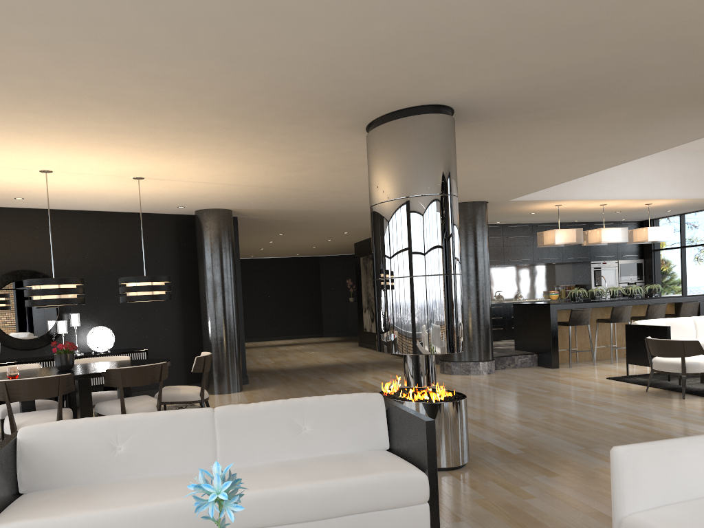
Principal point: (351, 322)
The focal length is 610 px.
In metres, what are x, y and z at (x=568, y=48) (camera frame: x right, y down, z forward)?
(1.26, -1.59, 3.53)

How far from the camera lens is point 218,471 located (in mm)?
1446

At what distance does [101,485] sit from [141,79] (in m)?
2.37

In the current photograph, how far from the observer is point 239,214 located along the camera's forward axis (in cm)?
966

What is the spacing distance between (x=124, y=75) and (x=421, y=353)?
2.71 m

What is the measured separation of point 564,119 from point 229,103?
275 cm

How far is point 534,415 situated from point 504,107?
3.27m

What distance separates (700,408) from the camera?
637 cm

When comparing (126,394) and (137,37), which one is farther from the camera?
(126,394)

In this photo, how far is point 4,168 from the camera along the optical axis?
5765 millimetres

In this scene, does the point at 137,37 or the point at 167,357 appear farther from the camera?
the point at 167,357

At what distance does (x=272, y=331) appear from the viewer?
20.0 metres

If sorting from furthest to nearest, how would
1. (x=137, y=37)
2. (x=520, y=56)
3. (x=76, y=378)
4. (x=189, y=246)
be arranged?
(x=189, y=246)
(x=76, y=378)
(x=520, y=56)
(x=137, y=37)

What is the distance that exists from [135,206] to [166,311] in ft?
5.37

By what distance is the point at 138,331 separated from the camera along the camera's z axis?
8.88 meters

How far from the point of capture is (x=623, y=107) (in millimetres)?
4789

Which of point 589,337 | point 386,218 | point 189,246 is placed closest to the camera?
point 386,218

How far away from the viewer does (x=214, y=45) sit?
3.24 metres

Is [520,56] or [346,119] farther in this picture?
[346,119]

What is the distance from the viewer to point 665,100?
15.2ft

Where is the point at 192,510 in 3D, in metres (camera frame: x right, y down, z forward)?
(-0.69, 0.81, 2.62)

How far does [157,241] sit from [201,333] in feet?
5.07

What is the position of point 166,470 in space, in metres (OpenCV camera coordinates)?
(-0.96, 0.77, 3.16)
